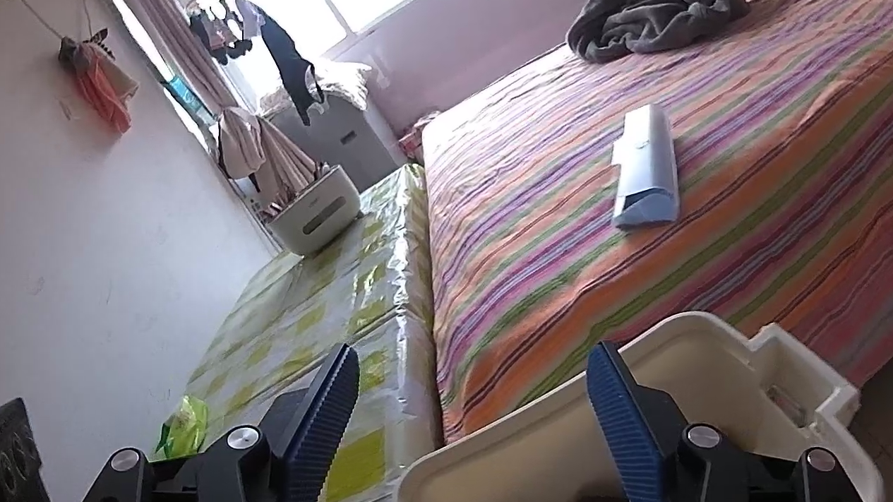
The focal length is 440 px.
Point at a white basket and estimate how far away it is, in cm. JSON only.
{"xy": [317, 210], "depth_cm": 85.8}
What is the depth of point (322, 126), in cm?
201.3
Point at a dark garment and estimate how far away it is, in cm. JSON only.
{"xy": [659, 13], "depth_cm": 67.8}
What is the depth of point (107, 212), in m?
0.892
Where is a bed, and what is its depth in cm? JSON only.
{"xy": [822, 136], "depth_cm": 27.6}
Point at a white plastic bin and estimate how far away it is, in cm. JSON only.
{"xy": [807, 390], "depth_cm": 14.5}
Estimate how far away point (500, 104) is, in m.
1.043
